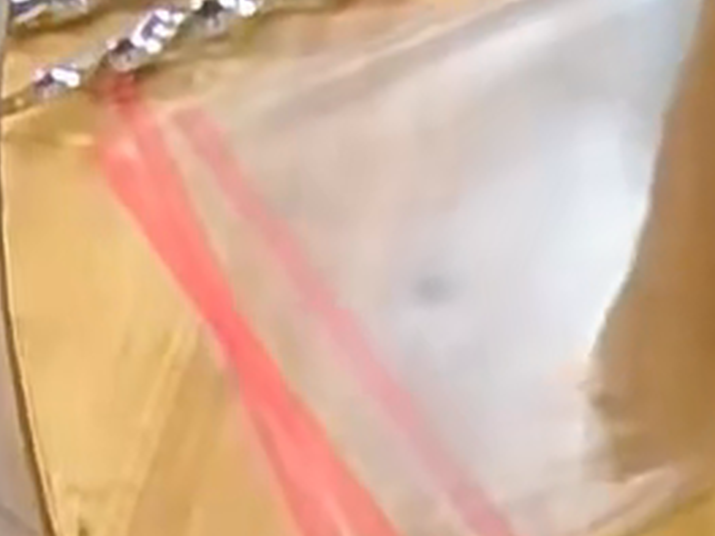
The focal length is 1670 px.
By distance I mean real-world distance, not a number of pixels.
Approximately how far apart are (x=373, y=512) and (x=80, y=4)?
0.236 m

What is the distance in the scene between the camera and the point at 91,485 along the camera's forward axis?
0.503 meters

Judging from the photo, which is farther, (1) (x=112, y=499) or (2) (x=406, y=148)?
(2) (x=406, y=148)

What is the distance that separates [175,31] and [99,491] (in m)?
0.198

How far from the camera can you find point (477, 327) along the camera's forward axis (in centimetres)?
55.7

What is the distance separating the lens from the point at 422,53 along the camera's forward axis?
63.6 cm

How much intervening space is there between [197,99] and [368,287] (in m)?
0.110

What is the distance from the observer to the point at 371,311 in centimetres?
55.2

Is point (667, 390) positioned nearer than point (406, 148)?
Yes

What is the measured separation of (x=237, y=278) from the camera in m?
0.558

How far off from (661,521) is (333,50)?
223mm

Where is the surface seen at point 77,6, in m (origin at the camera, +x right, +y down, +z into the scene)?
(-0.106, -0.098, 0.625)

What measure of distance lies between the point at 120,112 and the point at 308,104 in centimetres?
6.9

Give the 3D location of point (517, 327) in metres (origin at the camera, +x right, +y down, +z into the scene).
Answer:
(0.054, 0.020, 0.560)

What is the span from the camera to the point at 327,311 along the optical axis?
55.0 centimetres

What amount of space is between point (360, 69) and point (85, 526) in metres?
0.218

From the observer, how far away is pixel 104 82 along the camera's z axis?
608mm

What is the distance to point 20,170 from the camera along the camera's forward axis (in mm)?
585

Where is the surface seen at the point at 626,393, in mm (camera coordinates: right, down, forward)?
(88, 41, 547)

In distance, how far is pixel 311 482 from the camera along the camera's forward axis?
51.6cm
